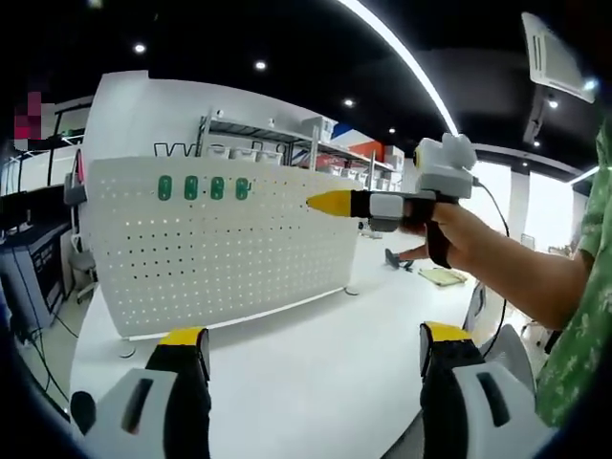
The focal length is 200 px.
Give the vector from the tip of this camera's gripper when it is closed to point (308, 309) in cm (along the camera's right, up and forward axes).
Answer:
(-0.6, -16.1, 42.1)

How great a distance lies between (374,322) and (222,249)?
428 millimetres

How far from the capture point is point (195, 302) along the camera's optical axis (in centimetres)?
36.4

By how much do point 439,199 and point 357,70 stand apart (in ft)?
10.12

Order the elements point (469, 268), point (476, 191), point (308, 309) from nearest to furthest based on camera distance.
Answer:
point (469, 268)
point (308, 309)
point (476, 191)

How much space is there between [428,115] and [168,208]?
14.646 feet

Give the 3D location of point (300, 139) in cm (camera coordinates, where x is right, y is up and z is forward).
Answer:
(-15.4, 138.6, 271.7)

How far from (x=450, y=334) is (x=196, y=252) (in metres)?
0.40

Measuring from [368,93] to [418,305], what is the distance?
3.51 meters

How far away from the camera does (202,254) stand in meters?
0.36

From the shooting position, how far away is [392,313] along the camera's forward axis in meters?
0.55

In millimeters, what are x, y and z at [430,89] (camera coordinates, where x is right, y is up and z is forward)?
(1473, 1787, 1681)

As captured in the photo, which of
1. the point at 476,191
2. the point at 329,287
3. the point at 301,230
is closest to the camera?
the point at 301,230

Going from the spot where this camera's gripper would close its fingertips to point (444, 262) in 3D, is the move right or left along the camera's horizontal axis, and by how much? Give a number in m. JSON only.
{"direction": "right", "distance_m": 0.161}

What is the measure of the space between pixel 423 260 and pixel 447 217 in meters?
1.07

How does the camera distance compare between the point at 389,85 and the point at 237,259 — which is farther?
the point at 389,85

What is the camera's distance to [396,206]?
0.19m

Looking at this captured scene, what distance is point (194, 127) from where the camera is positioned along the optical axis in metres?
2.07

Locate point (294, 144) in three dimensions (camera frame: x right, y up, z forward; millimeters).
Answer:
(-285, 1476, 3106)

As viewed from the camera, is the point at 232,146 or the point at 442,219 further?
the point at 232,146

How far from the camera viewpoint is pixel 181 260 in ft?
1.08

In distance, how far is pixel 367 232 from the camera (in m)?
1.65

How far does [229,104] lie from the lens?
89.60 inches

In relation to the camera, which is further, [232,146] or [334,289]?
[232,146]

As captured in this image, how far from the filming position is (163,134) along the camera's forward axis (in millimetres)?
1817

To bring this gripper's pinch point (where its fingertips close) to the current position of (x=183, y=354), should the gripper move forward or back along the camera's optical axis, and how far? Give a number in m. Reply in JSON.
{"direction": "back", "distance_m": 0.058}

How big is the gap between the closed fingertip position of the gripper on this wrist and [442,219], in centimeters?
15.9
